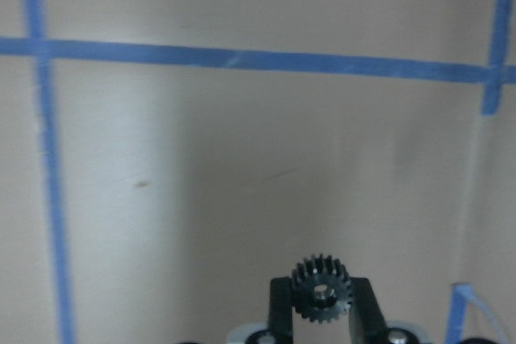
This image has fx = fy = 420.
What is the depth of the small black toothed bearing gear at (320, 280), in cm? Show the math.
Physical size ≈ 2.3 cm
Edge pixels: (318, 256), (325, 320)
Size in the image = sqrt((325 - 318)^2 + (320 - 256)^2) = 64 px
Depth = focal length * physical size / size in the image = 420 * 2.3 / 64 = 15.1 cm
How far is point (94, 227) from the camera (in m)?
0.269
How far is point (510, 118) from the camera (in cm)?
24.7
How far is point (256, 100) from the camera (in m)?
0.247
